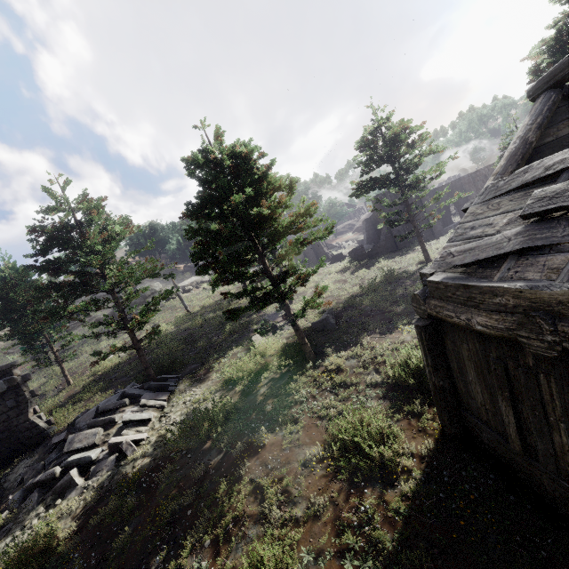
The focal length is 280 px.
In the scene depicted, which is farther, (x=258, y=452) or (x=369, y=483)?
(x=258, y=452)

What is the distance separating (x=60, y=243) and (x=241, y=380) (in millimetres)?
10518

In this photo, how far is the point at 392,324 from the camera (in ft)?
40.4

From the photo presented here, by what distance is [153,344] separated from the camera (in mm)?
23547

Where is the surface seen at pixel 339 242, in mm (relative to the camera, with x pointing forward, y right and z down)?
(49750, 9561, -7385)

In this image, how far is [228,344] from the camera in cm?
1697

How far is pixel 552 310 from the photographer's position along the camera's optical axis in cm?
323

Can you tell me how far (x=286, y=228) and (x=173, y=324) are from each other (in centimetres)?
2233

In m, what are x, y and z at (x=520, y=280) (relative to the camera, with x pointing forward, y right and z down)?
(3.68, 3.05, -0.05)

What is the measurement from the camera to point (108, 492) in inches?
345

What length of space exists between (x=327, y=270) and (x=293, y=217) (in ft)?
61.8

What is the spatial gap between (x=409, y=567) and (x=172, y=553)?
476cm

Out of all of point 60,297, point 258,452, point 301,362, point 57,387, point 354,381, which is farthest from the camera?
point 57,387

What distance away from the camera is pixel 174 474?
8.29 meters

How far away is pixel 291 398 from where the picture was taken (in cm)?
947

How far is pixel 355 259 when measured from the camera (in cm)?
2798

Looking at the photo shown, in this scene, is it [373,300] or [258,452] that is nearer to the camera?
[258,452]

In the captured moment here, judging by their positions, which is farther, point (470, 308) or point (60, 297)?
point (60, 297)

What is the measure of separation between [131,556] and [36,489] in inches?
257

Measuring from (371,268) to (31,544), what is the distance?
23.5 m

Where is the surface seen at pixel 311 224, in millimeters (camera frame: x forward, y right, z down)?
(10500, 1001, -2215)

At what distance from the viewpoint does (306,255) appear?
41625 millimetres

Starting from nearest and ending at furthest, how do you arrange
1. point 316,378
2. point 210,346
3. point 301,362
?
point 316,378 → point 301,362 → point 210,346
